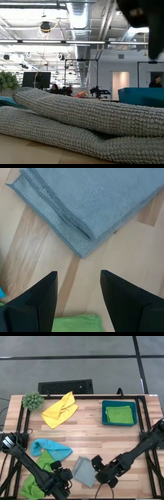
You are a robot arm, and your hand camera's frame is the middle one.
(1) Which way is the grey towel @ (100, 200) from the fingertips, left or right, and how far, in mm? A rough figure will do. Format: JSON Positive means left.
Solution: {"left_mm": -35}
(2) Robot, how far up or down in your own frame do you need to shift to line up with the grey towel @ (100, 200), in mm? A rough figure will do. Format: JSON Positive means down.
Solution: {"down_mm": -53}
